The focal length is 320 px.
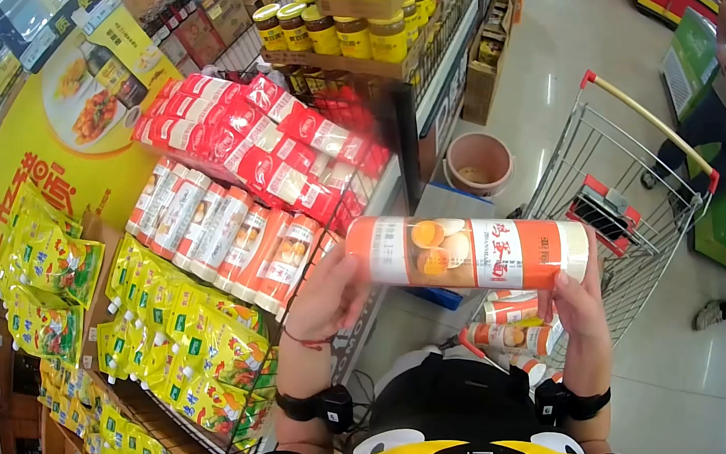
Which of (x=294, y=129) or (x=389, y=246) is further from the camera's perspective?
(x=294, y=129)

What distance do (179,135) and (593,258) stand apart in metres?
0.89

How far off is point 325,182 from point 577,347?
67.8 cm

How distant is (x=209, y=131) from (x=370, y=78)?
1.477 ft

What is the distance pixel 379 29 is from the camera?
618 mm

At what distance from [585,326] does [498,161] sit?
1.43m

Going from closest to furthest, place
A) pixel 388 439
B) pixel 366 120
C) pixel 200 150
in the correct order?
1. pixel 388 439
2. pixel 200 150
3. pixel 366 120

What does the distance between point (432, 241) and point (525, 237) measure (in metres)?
0.09

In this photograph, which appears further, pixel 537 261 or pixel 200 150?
pixel 200 150

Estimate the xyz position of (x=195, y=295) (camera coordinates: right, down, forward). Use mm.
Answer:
(-394, 157, 660)

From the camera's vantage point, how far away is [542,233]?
10.35 inches

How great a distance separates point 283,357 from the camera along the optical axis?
35.1 centimetres

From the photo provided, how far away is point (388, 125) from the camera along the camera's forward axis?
33.66 inches

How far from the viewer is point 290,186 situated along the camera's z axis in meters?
0.73

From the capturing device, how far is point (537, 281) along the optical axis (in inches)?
10.43

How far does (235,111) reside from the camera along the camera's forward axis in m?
0.71

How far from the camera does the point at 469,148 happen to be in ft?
4.88

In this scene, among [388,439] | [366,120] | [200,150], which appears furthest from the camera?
[366,120]

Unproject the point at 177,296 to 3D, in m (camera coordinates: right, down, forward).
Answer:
(-0.445, 0.160, 0.655)

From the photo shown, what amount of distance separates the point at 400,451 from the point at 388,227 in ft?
0.69

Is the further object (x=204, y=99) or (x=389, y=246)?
(x=204, y=99)

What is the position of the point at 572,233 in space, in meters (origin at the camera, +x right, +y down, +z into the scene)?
(0.198, 0.005, 0.255)

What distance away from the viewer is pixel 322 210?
73.8cm
